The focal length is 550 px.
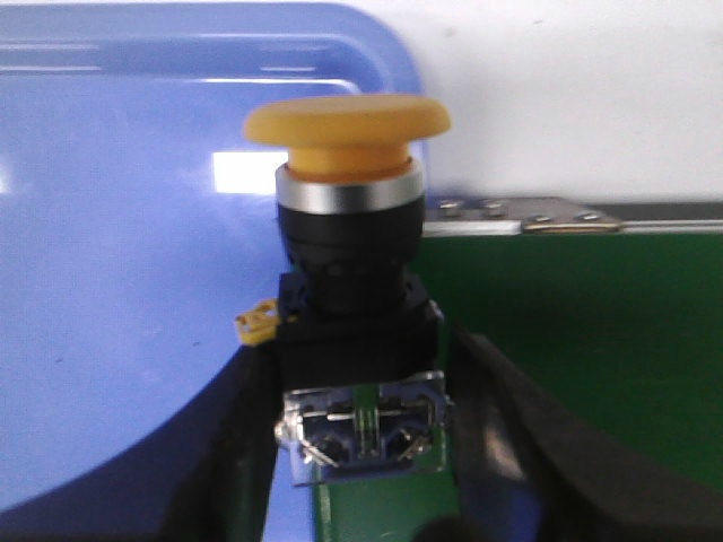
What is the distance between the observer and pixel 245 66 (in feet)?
0.753

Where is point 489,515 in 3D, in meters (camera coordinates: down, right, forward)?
(0.047, 0.022, 0.098)

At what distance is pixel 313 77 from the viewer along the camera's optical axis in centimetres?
23.4

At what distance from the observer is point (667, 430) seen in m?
0.195

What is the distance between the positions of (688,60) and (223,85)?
0.195 m

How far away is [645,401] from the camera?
193 millimetres

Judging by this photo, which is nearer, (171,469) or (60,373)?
(171,469)

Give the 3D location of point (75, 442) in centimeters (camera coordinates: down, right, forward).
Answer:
(9.6, -14.0, 27.2)

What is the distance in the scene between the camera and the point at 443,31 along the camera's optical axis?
0.233 metres

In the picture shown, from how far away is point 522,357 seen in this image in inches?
7.51

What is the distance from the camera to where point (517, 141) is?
239mm

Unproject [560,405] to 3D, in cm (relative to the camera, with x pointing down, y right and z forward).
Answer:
(2.6, 3.2, 9.0)

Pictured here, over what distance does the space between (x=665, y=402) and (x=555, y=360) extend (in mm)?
41

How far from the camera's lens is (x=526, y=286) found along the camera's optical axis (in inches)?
7.33

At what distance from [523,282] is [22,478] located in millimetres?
261

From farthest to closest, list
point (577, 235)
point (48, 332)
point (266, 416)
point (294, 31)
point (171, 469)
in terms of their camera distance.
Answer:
point (48, 332), point (294, 31), point (577, 235), point (266, 416), point (171, 469)

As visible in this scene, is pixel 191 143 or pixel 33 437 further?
pixel 33 437

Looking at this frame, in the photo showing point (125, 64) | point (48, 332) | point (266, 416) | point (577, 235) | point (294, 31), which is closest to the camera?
point (266, 416)

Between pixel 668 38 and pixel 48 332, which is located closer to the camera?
pixel 668 38

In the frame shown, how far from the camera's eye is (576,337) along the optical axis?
19.0 centimetres

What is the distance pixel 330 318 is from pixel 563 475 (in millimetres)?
54

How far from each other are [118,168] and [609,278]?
0.205 meters

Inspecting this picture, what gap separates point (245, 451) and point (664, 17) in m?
0.236
